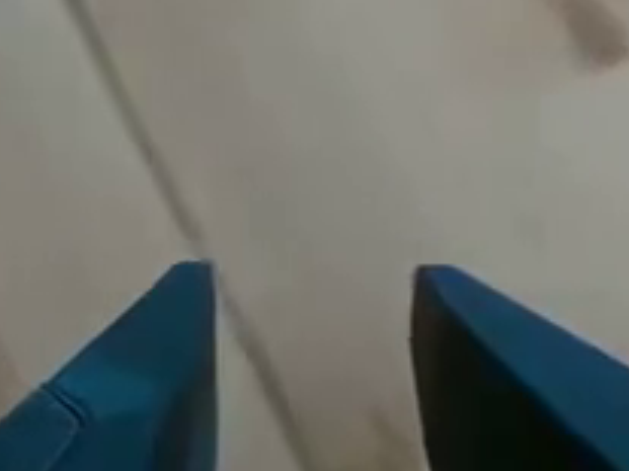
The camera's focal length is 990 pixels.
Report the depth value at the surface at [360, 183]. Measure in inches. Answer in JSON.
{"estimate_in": 6.7}

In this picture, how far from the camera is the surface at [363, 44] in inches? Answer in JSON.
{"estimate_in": 7.0}

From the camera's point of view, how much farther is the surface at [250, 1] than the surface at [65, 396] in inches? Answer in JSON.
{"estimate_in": 4.1}

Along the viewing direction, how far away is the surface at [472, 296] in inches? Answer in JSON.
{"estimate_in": 3.9}

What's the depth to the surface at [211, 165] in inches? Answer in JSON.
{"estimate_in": 6.6}

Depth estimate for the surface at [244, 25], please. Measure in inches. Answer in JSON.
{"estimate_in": 7.0}

